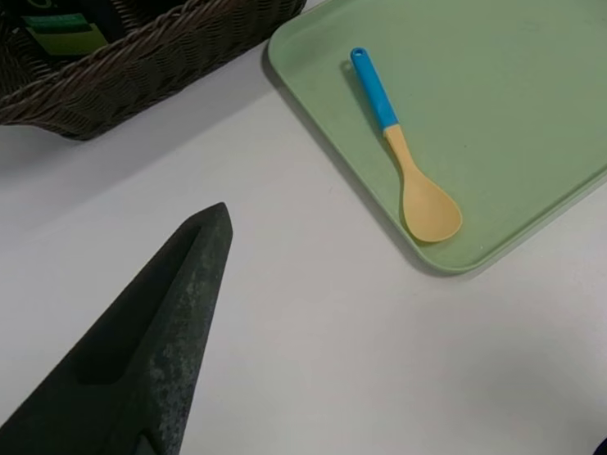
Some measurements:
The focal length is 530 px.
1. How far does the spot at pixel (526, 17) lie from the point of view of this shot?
44.7 cm
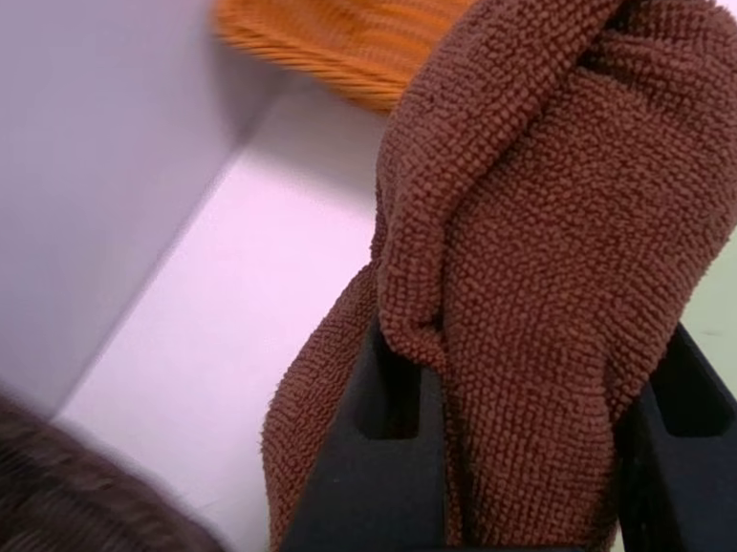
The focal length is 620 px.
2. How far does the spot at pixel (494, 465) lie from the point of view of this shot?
8.1 cm
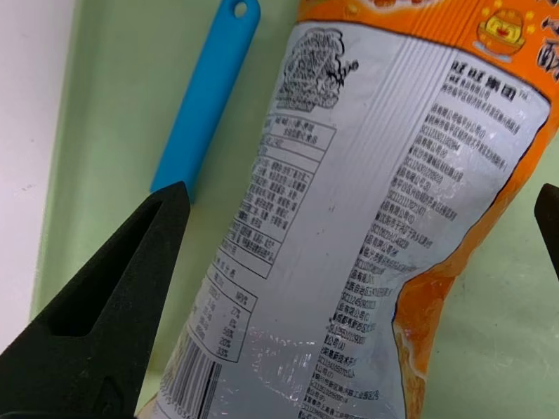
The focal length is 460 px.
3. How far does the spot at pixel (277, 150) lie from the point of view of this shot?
12.3 cm
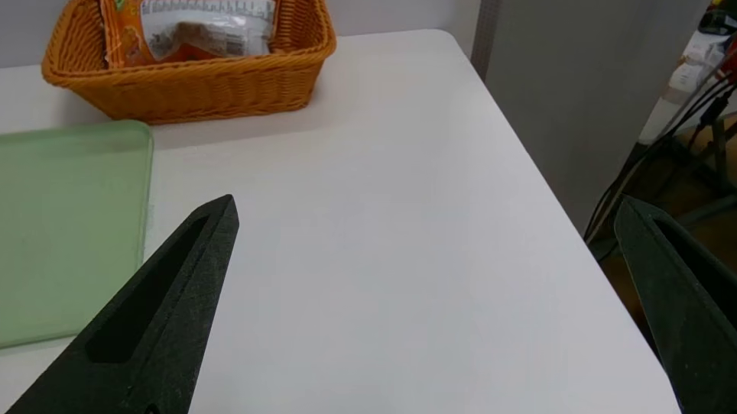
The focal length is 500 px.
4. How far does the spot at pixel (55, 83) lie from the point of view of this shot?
48.1 cm
